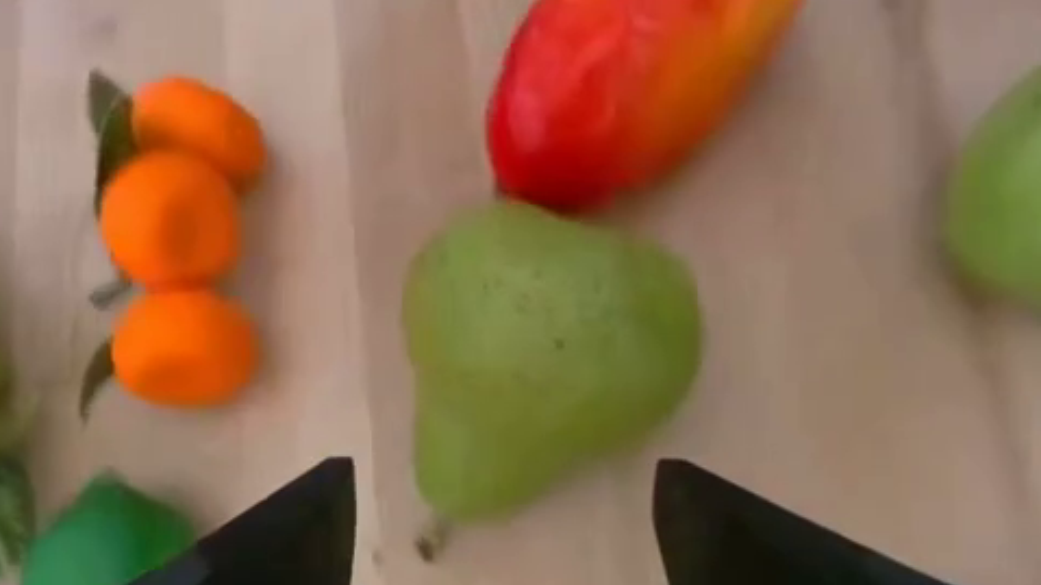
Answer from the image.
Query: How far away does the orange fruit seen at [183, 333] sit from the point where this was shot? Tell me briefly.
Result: Somewhere near 8.4 inches.
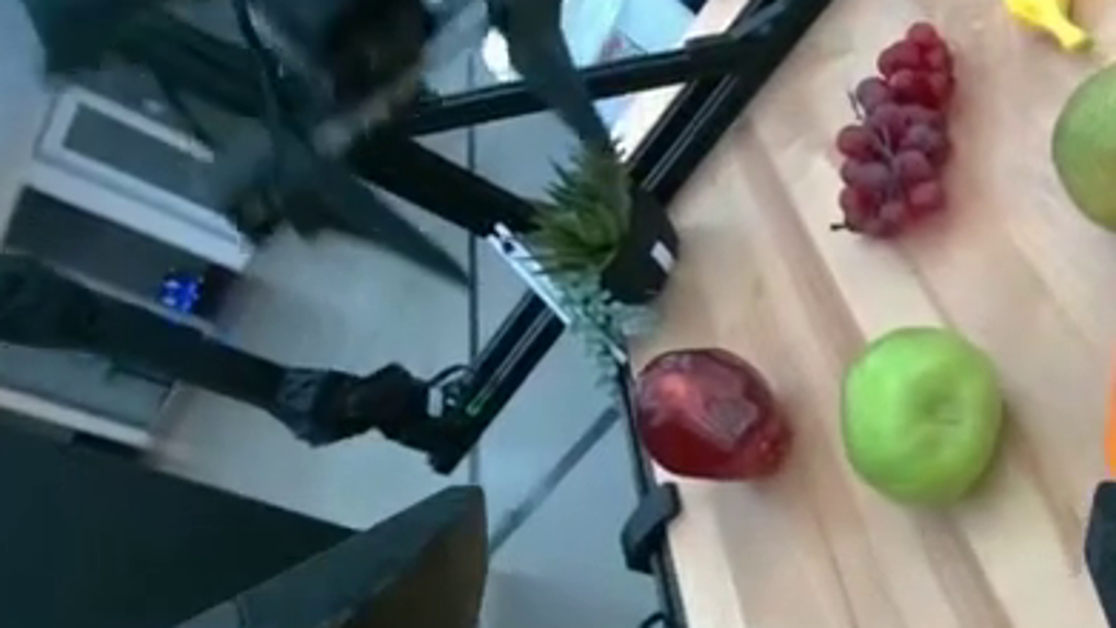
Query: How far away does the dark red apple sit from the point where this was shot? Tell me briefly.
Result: Somewhere near 19.7 inches.
